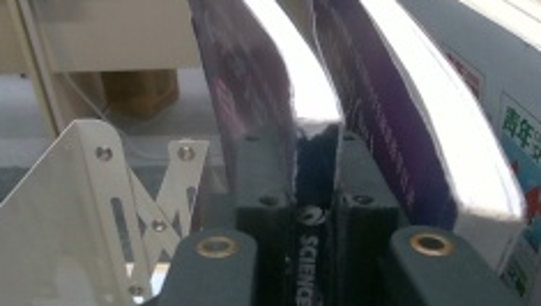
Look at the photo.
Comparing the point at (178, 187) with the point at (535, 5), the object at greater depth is the point at (178, 187).
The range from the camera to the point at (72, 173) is 10.7 in.
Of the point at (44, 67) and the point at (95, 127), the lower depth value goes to the point at (95, 127).
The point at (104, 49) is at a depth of 59.5 in.
